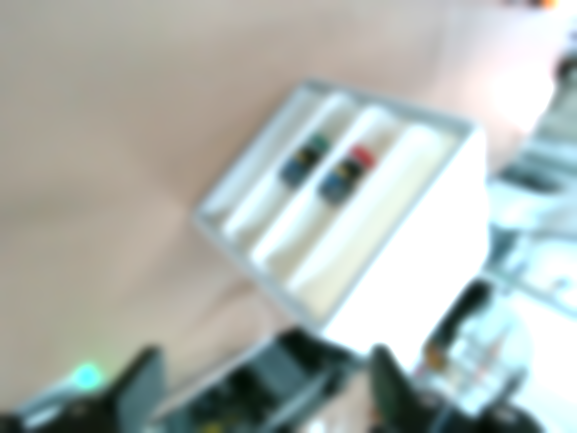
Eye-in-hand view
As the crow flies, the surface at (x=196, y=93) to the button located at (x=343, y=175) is 21.8cm.
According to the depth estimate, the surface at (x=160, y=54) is 40.2cm from the camera.
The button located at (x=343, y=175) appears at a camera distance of 44.1cm.
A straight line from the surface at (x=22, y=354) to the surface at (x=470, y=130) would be 62.6cm long.
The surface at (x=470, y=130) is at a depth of 37.1cm.
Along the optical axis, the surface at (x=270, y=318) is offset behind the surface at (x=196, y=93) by 36.5cm.
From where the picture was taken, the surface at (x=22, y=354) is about 46.7cm away.
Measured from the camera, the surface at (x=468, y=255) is 55.0cm away.
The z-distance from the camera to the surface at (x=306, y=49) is 52.5cm.
